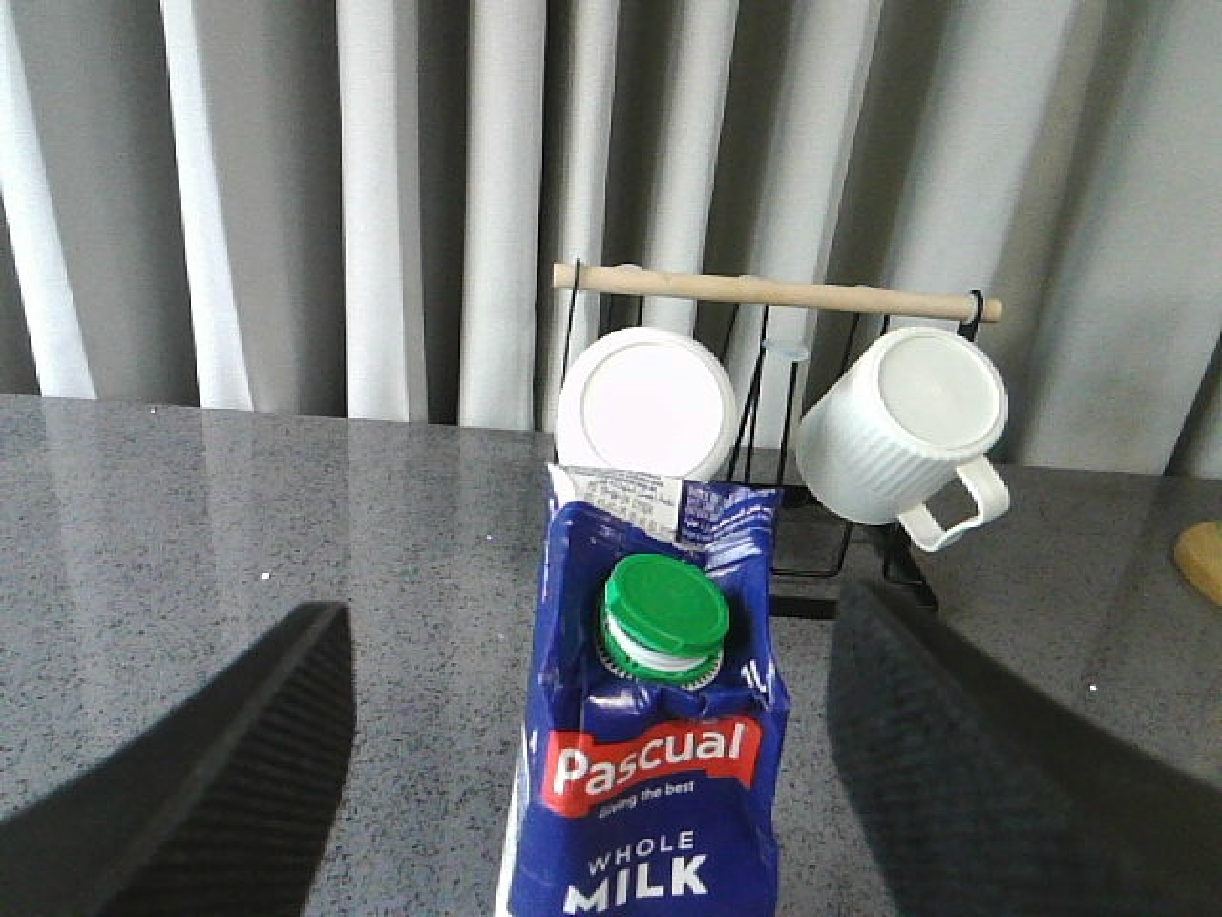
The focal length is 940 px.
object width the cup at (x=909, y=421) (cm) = 11.0
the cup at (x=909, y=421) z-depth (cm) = 45.4
